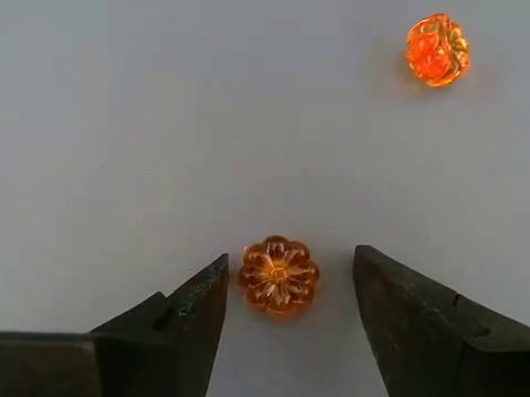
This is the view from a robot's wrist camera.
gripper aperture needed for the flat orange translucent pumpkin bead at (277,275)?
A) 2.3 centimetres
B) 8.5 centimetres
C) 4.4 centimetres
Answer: A
